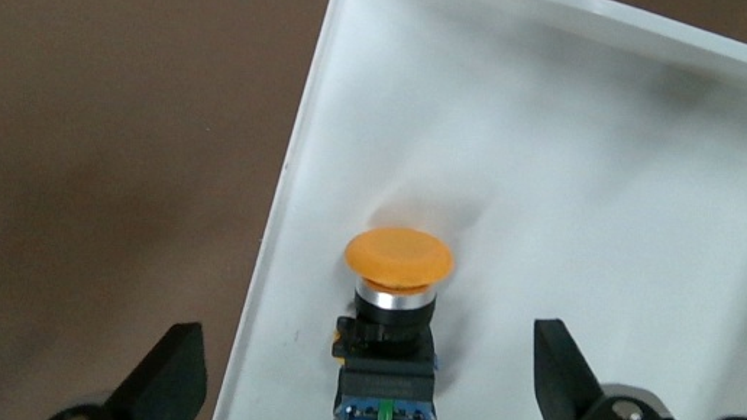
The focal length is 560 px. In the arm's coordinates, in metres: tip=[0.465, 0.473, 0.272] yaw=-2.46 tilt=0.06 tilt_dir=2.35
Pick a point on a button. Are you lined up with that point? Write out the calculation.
Button: pixel (394, 336)
Spot straight below the gripper: (374, 269)
Offset right in the image ~ 0.007 m
Offset up in the image ~ -0.025 m
Image right, in the arm's axes = (cos(yaw), sin(yaw)) = (cos(-2.46), sin(-2.46)) = (-0.777, -0.630)
Image up, in the arm's axes = (-sin(yaw), cos(yaw)) = (0.630, -0.777)
Move = offset right * image right + offset up * image up = 0.007 * (-0.777, -0.630) + (-0.025) * (0.630, -0.777) = (-0.021, 0.015) m
Goal = tip + move = (0.465, 0.473) + (-0.021, 0.015) = (0.444, 0.488) m
Distance to move = sqrt((-0.021)**2 + 0.015**2) = 0.026 m
Lined up (within 0.02 m)? 0.026 >= 0.02, so no
